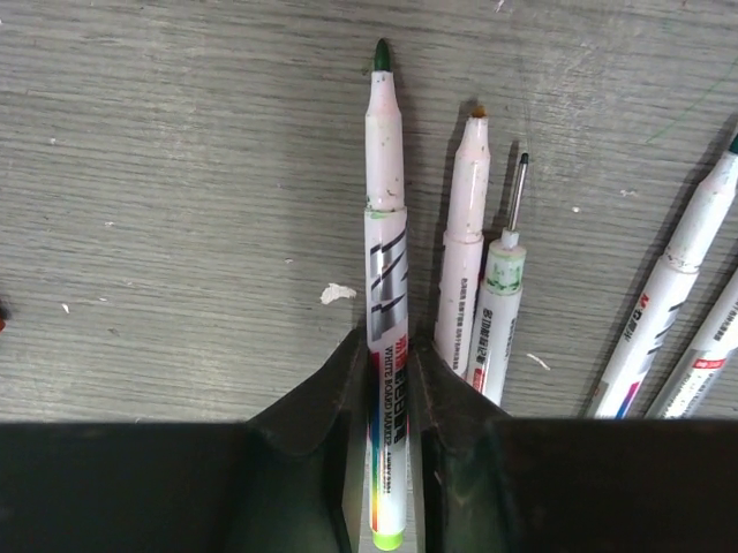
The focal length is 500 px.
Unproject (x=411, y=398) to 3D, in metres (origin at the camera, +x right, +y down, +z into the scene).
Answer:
(0.011, 0.030, 0.124)

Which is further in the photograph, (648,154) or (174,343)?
(174,343)

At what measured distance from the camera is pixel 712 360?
132 mm

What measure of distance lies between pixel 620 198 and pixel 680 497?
0.341ft

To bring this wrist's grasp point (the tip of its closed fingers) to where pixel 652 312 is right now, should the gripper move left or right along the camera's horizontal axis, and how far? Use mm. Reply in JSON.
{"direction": "right", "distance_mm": 69}

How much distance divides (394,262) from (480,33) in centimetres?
5.4

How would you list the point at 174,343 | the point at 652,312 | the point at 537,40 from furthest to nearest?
the point at 174,343, the point at 652,312, the point at 537,40

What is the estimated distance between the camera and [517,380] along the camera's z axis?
0.154 metres

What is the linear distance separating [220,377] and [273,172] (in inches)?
2.98

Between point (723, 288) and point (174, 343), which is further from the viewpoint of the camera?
point (174, 343)

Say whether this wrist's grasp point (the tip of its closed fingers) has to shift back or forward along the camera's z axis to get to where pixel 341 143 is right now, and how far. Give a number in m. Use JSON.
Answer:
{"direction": "back", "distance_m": 0.030}

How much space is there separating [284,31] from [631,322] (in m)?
0.114

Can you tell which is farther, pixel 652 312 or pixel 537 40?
pixel 652 312

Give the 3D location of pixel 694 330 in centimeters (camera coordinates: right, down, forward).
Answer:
(9.4, 1.5, 13.7)

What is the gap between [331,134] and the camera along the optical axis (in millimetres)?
118

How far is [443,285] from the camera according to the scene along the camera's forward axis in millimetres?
130

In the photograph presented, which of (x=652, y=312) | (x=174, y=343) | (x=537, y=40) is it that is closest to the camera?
(x=537, y=40)

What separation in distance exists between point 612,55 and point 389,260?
0.066m

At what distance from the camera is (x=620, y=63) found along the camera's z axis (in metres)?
0.104

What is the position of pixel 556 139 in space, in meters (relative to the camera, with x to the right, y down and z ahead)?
(0.043, -0.032, 0.113)

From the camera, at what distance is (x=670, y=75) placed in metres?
0.104

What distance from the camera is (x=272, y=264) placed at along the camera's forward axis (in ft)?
0.457

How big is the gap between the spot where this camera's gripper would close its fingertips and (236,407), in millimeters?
61

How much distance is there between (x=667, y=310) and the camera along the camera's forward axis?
0.124m

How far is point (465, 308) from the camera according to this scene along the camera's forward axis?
0.131 meters

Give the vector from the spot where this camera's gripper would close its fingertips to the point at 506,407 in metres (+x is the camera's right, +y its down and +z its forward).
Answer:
(0.040, 0.023, 0.012)

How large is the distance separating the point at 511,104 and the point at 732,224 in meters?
0.065
